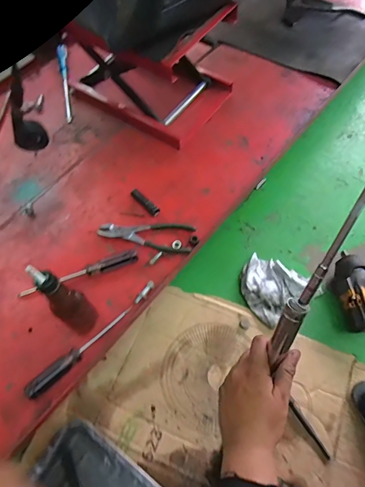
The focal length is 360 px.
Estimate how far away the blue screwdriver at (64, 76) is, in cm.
95.2
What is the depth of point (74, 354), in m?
0.611
